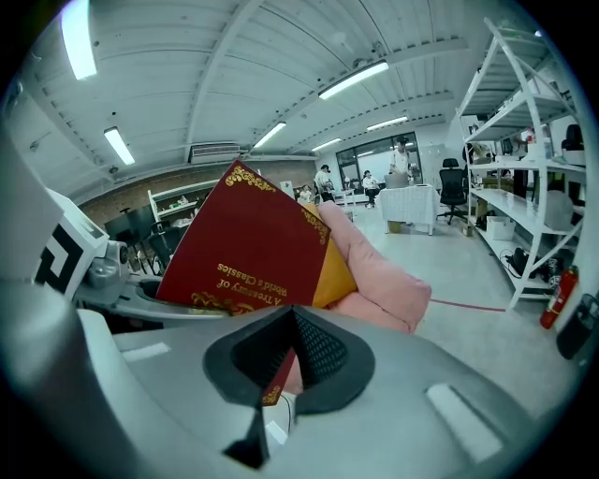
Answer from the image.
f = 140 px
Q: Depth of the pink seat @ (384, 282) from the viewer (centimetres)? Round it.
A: 48 centimetres
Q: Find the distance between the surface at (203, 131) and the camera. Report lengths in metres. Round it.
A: 2.33 metres
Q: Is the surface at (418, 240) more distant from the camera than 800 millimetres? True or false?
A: True
